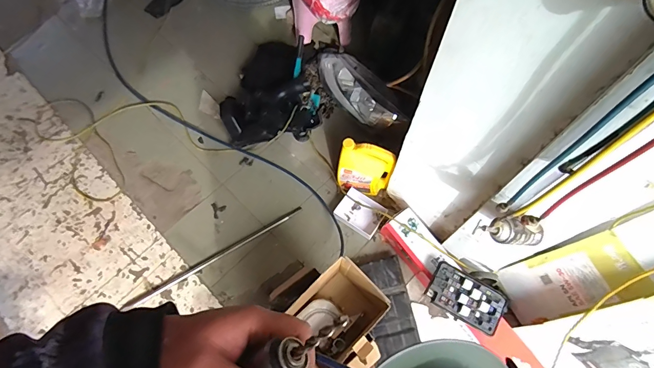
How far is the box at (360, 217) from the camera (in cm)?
150.5
